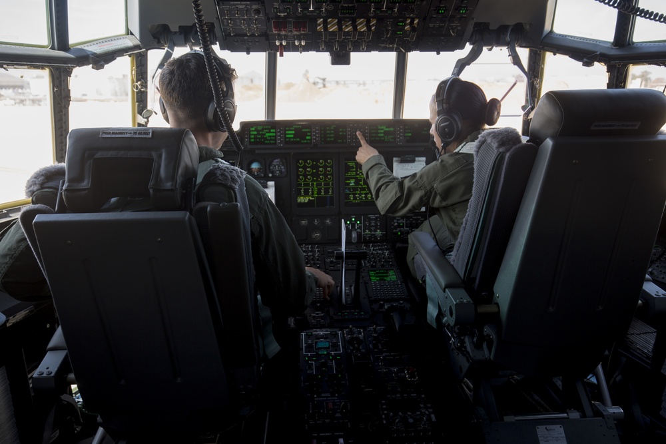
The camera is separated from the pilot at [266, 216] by five feet.
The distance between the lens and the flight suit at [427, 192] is seven feet.
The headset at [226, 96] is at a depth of five feet.
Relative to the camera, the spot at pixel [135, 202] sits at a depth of four feet.
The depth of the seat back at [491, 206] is five feet.
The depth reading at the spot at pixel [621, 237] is five feet.
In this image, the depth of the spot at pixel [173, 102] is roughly five feet.
